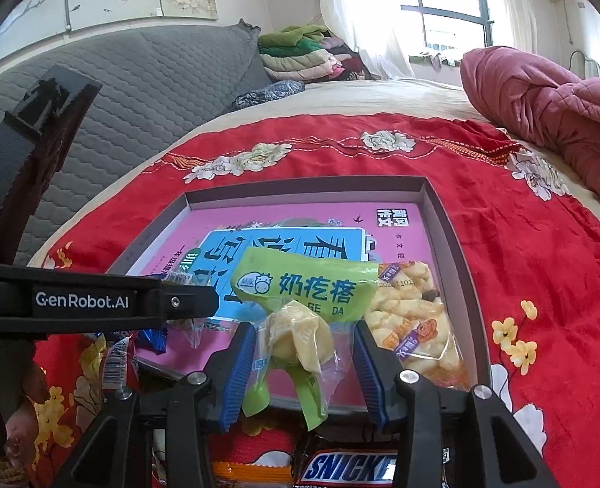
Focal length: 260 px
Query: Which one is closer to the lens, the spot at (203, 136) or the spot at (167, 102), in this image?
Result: spot at (203, 136)
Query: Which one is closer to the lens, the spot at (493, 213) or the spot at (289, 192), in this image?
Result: spot at (493, 213)
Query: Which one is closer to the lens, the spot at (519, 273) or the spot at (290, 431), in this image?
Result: spot at (290, 431)
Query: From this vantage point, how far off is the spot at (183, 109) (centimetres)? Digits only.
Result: 86.4
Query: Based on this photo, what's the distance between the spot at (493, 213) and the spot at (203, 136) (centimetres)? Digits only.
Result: 69.6
